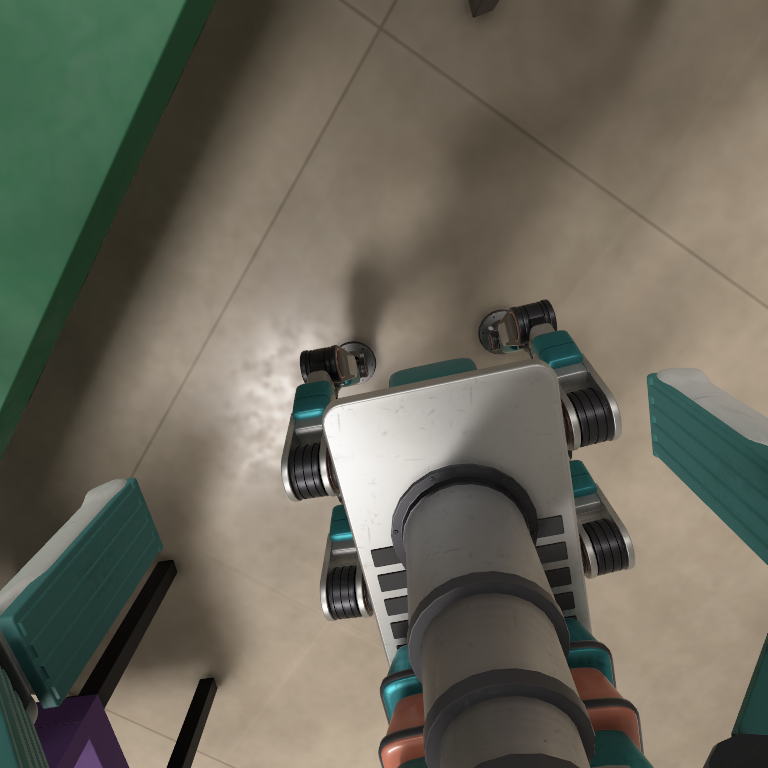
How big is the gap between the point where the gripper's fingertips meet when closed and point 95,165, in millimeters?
392

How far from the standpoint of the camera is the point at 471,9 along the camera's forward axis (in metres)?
1.083

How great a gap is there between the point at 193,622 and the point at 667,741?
1345mm

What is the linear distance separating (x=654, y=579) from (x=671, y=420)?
155.1 centimetres

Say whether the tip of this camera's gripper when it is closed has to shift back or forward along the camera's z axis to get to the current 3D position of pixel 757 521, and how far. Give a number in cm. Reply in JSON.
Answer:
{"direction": "back", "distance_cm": 5.3}

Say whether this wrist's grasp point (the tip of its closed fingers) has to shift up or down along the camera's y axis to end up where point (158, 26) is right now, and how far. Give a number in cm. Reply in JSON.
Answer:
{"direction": "up", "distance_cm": 26.8}

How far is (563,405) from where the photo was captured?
832mm

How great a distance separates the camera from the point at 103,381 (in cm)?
133.9

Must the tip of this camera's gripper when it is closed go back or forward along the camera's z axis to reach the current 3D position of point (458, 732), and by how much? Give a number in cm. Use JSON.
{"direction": "forward", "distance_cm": 30.3}

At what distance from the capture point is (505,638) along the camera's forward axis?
0.525 metres

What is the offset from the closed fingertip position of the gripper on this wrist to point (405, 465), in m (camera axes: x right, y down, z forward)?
(0.026, 0.083, 0.610)

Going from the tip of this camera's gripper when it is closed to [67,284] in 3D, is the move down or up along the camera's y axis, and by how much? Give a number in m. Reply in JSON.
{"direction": "up", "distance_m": 0.104}

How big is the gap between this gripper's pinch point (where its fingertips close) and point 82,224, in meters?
0.395

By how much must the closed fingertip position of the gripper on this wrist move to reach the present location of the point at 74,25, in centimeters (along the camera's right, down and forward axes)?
(-21.5, -26.9, 24.1)

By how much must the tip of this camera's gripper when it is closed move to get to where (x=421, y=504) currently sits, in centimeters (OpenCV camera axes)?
(4.6, 13.2, 59.7)

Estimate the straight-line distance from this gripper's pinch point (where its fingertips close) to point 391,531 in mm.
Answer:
655

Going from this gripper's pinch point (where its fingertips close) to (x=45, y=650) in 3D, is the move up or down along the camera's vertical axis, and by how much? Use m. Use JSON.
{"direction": "down", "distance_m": 0.033}

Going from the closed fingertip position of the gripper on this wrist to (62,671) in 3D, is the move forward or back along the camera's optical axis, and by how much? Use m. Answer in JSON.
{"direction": "back", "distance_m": 0.043}

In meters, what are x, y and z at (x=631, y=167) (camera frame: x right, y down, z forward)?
(0.486, -0.425, 1.178)

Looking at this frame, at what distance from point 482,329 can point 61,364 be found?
0.926 m
